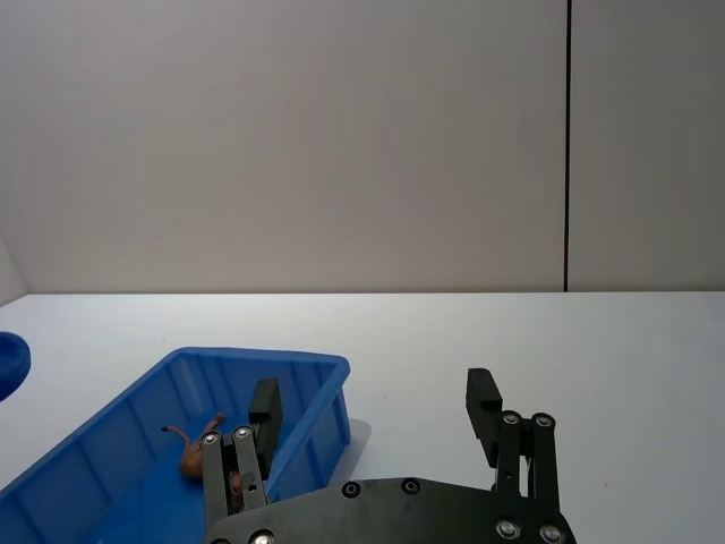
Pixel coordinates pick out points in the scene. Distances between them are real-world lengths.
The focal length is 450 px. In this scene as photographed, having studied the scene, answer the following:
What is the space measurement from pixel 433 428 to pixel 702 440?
193mm

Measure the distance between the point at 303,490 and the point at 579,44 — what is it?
47.6cm

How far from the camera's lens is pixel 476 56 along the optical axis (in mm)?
475

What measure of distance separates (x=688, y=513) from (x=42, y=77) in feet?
2.86

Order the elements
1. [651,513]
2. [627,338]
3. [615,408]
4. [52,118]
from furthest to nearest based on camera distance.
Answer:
[52,118] → [627,338] → [615,408] → [651,513]

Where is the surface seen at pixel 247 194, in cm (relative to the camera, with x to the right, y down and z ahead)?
(-16.0, -11.1, 63.1)

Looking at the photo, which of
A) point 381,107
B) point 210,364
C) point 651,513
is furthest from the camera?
point 381,107

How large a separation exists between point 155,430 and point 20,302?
62.0 cm

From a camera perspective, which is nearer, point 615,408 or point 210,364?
point 615,408

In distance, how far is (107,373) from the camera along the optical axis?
0.54 meters

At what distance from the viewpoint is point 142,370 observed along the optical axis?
0.53m

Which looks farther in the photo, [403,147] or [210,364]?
[403,147]

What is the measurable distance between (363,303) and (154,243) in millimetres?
365

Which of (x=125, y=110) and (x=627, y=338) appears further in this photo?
(x=125, y=110)

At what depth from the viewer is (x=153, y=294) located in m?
0.75

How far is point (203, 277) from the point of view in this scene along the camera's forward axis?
2.353 feet

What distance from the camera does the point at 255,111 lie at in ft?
1.89

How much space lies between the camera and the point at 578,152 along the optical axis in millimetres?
481

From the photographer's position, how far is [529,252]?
1.782 ft

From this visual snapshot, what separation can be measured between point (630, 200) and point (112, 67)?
2.214 ft

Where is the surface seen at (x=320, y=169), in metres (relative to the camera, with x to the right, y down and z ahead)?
(-0.053, -0.135, 0.583)

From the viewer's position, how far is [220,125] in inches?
23.53

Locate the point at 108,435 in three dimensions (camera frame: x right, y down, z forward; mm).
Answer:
(-193, 125, 338)
